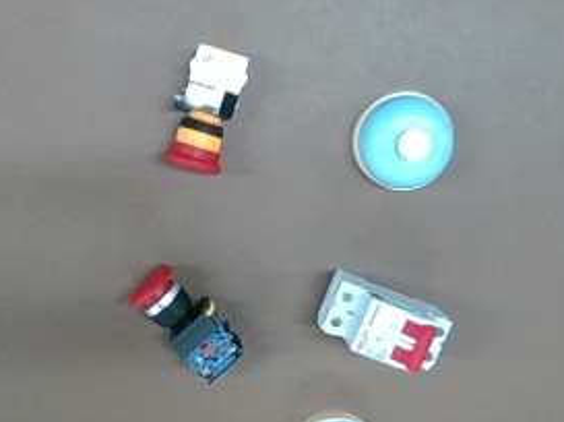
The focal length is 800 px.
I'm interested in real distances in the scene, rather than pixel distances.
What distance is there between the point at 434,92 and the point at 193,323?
219 mm

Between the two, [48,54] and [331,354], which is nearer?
[48,54]

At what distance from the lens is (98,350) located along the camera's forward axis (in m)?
0.546

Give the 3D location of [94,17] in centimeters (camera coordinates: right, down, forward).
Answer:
(-12.1, -12.3, 51.4)

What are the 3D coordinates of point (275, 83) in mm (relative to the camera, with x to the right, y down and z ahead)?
(-5, -82, 528)

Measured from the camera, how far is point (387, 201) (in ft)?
1.787

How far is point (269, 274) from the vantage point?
0.547 metres

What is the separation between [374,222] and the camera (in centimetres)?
54.6

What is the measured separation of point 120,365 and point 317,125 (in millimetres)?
213

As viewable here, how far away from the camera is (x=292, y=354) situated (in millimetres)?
556

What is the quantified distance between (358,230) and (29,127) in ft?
0.751

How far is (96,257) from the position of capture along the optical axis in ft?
1.760

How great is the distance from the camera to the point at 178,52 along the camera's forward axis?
521mm

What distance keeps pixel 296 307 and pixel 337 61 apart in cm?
16.6

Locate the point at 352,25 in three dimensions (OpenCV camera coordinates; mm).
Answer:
(44, -118, 526)

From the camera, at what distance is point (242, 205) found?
0.538 metres

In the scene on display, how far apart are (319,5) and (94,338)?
0.880 feet

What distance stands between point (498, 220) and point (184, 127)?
8.69 inches

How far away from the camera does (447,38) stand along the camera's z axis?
53.1 centimetres
